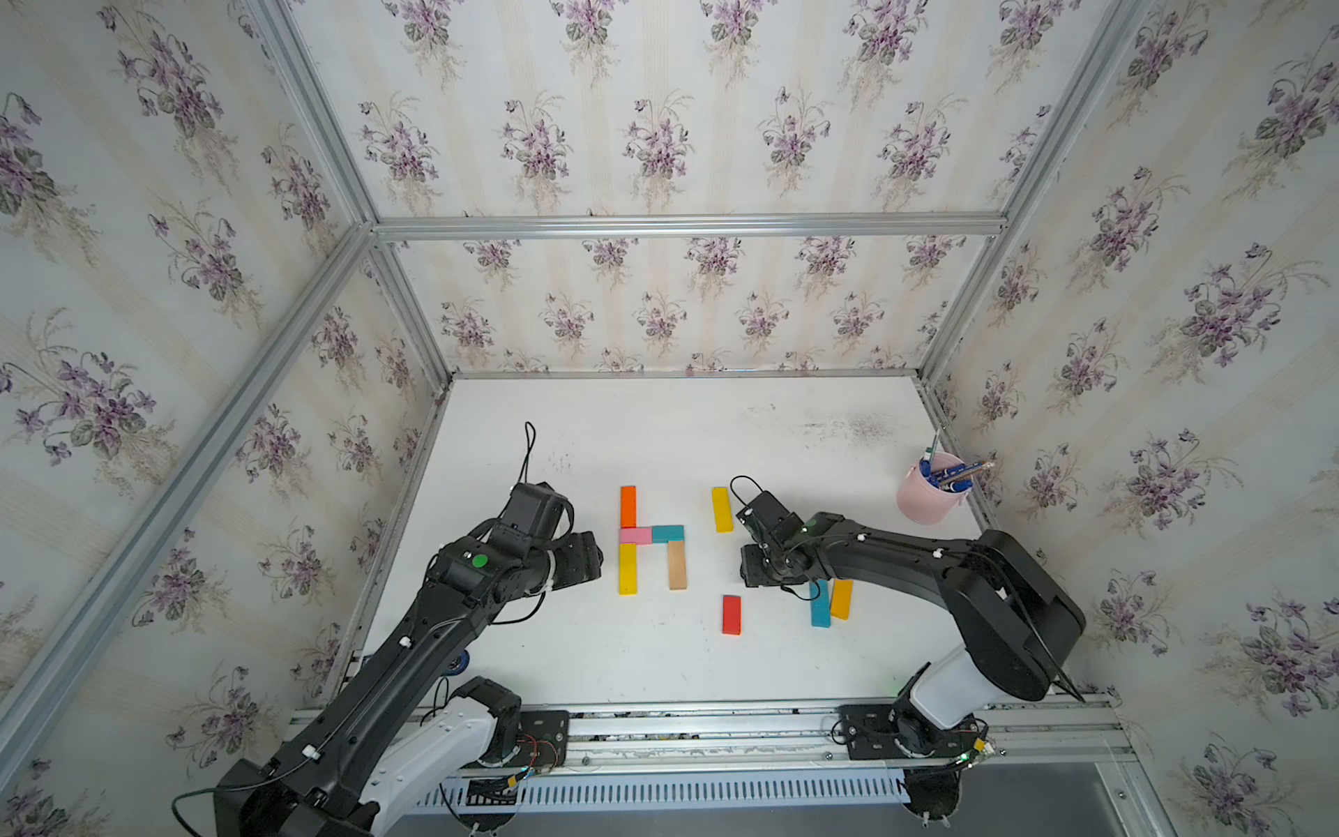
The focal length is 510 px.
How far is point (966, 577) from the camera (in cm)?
46.9
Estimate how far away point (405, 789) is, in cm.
49.4
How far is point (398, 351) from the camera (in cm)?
109.2
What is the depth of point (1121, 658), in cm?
77.0
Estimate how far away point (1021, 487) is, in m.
0.978
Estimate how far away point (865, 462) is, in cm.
109.2
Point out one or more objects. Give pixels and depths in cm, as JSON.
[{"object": "pink block", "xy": [627, 533], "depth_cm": 96.8}, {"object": "natural wood block", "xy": [678, 556], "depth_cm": 92.5}, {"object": "yellow block left group", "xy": [628, 553], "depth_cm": 93.3}, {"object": "red block", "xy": [731, 605], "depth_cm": 86.9}, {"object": "white vent grille", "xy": [439, 793], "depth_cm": 70.2}, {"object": "aluminium front rail", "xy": [1029, 731], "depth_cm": 77.2}]
